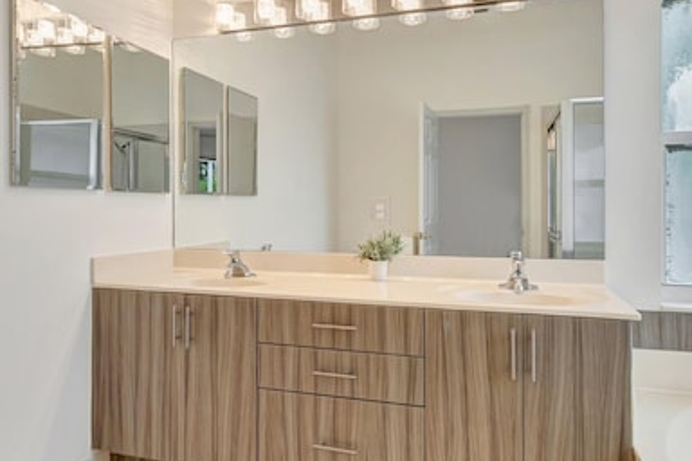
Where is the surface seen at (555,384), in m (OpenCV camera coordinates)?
(0.64, 0.47, 1.63)

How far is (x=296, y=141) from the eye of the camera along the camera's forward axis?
2.49 meters

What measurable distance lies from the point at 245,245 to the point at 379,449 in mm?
1173

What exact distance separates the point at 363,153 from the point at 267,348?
0.97m

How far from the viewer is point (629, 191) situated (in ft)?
6.68

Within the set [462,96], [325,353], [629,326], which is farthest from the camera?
[462,96]

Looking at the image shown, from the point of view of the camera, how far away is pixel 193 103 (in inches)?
101

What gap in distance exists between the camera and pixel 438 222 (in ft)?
7.50

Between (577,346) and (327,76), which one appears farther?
(327,76)

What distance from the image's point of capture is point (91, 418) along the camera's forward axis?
2149 millimetres

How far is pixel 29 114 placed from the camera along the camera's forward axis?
179 centimetres

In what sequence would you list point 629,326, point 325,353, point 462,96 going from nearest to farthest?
point 629,326
point 325,353
point 462,96

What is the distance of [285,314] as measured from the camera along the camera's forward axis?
190 cm

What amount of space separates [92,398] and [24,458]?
333 mm

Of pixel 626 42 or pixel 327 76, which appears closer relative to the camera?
pixel 626 42

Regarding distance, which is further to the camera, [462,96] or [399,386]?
[462,96]

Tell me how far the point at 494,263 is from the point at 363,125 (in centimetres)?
85

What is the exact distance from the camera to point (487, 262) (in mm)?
2225

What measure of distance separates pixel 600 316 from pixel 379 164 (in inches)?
44.8

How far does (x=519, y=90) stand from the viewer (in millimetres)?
2158

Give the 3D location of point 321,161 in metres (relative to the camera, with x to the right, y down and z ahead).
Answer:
(-0.11, -0.33, 2.45)

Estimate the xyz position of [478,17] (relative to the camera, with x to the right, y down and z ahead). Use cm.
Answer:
(56, -91, 218)

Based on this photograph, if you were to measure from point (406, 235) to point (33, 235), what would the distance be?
1.45m
